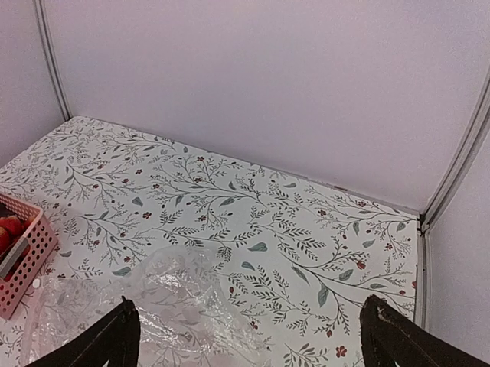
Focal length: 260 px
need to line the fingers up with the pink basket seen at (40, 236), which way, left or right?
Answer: left
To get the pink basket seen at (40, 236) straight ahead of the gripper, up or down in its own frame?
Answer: down
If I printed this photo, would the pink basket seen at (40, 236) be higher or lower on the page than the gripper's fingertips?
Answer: higher
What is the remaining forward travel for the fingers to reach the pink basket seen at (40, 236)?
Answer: roughly 21.3 cm
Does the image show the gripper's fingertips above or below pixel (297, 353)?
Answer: above
